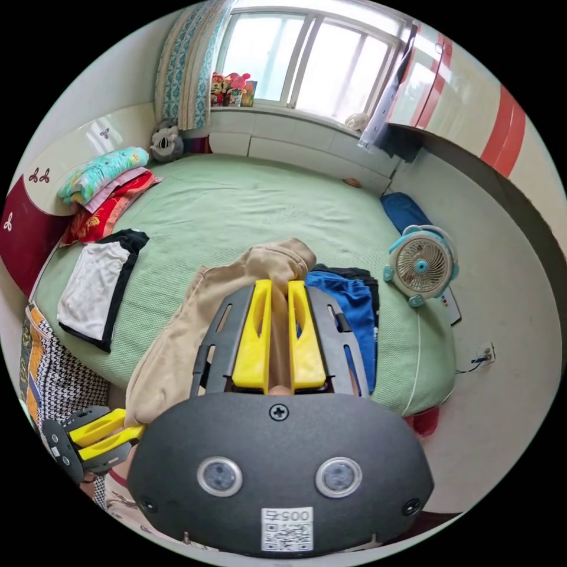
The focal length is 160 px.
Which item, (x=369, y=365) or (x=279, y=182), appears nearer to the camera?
(x=369, y=365)

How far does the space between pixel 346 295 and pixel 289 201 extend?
73.5 centimetres

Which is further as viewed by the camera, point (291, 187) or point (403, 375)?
point (291, 187)

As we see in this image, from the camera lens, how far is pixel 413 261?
0.600 m

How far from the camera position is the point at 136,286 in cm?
45.6

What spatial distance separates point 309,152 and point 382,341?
167.2cm

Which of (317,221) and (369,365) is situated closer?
(369,365)

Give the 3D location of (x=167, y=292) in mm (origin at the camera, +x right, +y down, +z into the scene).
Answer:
(-403, 19, 481)

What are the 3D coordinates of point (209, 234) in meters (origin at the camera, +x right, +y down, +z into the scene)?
(-0.325, -0.225, 0.648)

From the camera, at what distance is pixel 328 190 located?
3.857 feet

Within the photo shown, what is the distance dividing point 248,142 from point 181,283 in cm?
154.1

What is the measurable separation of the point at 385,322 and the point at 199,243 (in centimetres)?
81.7

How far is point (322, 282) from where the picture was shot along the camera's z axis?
1.532 feet

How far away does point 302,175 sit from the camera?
1.263 m

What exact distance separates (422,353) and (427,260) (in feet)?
1.317

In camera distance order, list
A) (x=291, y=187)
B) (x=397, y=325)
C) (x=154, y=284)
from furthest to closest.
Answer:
(x=291, y=187) → (x=397, y=325) → (x=154, y=284)

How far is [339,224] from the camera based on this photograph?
89.5 cm

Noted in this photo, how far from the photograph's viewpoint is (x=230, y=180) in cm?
98.3

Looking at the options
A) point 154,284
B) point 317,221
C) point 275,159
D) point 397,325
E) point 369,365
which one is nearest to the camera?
point 369,365

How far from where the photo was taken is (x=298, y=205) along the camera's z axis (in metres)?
0.930

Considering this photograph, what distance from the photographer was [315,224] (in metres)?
0.841

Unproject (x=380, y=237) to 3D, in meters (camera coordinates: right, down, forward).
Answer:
(0.602, -0.314, 0.927)

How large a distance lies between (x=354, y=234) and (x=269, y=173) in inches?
34.16
